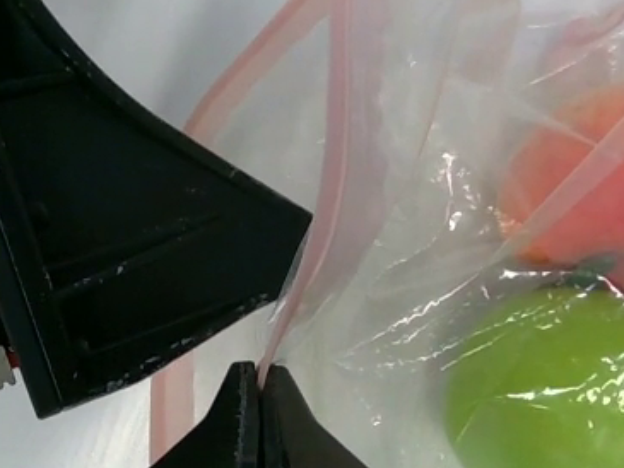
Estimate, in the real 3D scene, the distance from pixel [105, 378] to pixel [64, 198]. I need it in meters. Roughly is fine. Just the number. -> 0.04
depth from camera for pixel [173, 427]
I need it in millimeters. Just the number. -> 270
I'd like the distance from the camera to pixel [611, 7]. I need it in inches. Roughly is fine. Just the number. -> 11
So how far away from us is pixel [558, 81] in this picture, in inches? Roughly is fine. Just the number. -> 11
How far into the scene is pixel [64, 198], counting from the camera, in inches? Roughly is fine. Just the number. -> 5
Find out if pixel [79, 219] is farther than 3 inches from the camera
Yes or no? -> yes
